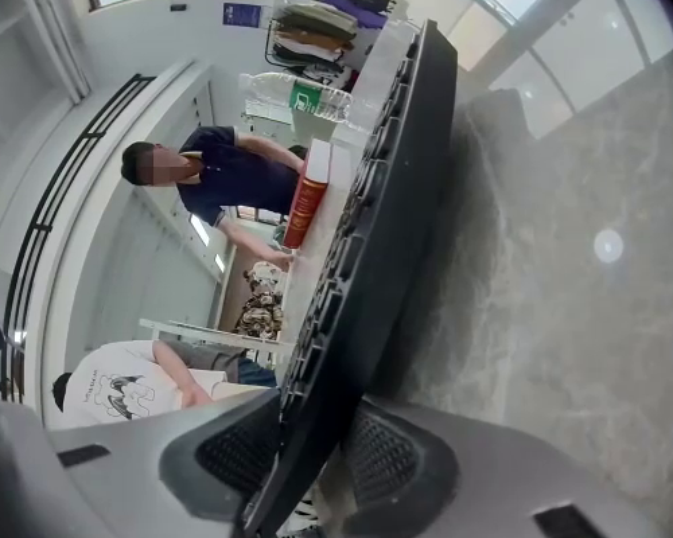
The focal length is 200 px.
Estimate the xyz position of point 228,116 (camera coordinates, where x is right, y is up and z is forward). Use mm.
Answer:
(-1658, 2557, 2681)

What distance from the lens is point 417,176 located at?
7.5 cm

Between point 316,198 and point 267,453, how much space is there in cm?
41.3

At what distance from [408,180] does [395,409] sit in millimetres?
88

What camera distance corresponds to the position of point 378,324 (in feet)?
0.244

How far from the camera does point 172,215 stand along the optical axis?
2417 millimetres

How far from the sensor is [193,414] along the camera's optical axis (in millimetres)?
50

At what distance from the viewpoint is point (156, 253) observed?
7.390 ft

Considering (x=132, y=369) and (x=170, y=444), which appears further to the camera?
(x=132, y=369)

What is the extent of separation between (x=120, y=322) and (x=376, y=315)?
10.260 feet

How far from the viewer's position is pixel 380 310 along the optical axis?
7.4 cm

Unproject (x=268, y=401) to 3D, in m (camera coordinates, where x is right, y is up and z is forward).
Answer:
(-0.029, -0.057, 0.073)

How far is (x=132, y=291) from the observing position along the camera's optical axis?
1.835m

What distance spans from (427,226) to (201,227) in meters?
4.171

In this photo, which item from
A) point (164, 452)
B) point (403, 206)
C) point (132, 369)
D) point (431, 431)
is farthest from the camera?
point (132, 369)

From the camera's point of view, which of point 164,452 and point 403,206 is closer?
point 164,452

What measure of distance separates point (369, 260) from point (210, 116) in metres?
3.810

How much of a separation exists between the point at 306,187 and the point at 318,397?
386 mm

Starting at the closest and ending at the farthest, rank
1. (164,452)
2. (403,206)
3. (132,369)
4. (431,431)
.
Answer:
(164,452), (431,431), (403,206), (132,369)

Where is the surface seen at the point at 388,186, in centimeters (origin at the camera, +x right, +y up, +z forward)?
(1.9, 3.1, 7.4)

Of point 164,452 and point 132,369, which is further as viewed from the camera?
point 132,369

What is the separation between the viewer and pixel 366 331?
74mm

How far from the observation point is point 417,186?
0.245 feet
